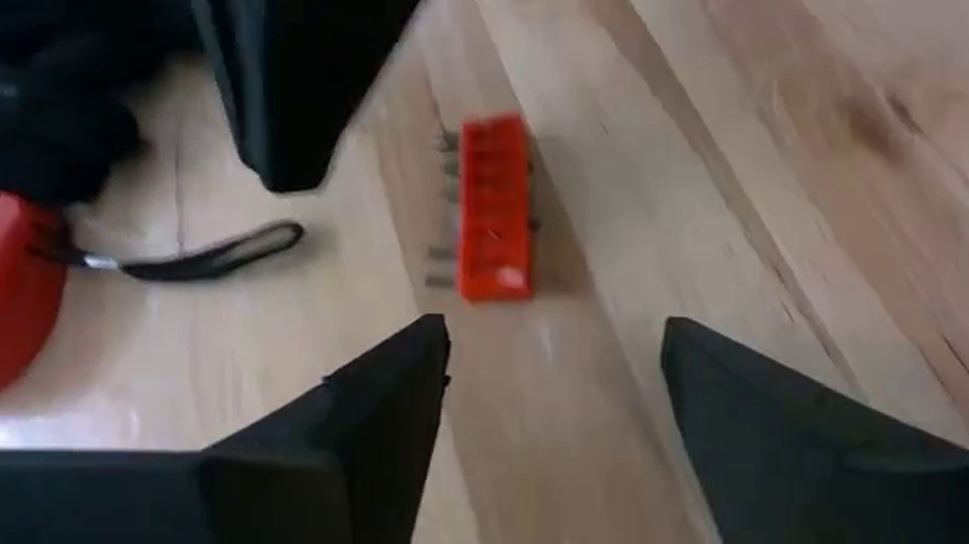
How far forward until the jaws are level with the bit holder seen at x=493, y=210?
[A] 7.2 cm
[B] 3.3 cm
[B] 3.3 cm

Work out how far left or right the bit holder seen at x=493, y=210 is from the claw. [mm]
left by 15 mm

